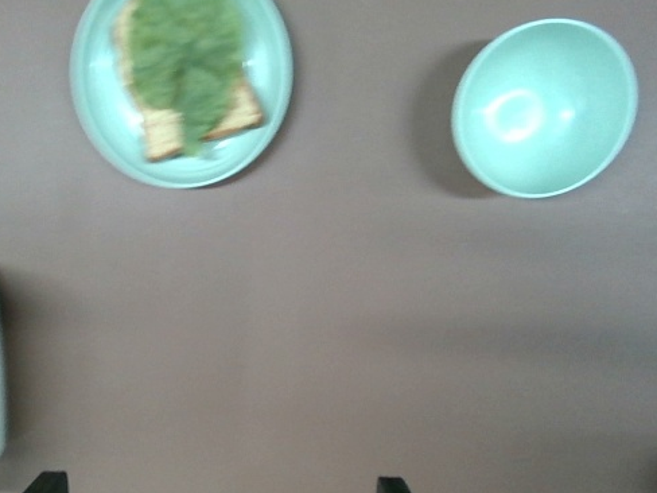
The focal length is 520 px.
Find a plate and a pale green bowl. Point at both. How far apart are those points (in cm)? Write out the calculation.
Plate: at (109, 116), depth: about 49.4 cm
Pale green bowl: at (545, 99), depth: about 45.0 cm
Gap across the image: about 39.1 cm
Depth gap = 49.4 - 45.0 = 4.4 cm
Total distance = sqrt(gap across the image^2 + depth gap^2) = sqrt(39.1^2 + 4.4^2) = 39.3 cm
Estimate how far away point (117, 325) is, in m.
0.56
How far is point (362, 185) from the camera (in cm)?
49.6
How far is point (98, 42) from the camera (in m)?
0.48
